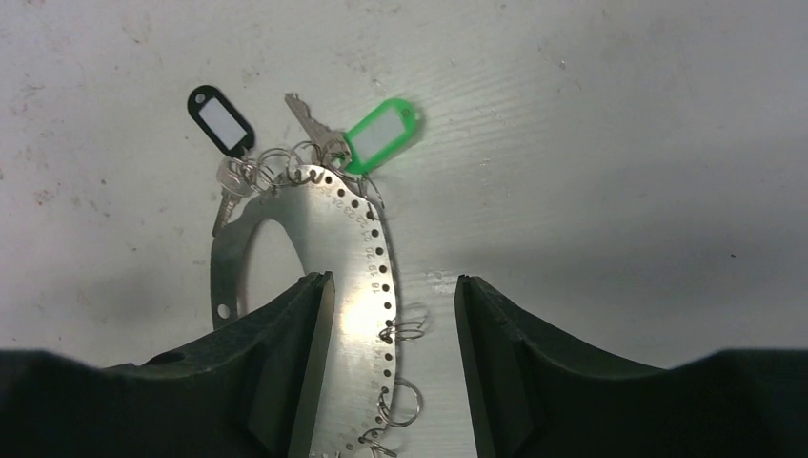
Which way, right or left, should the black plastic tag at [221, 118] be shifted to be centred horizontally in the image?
Right.
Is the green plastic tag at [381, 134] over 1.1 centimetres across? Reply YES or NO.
YES.
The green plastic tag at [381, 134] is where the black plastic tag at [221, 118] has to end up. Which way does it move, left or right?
Right.
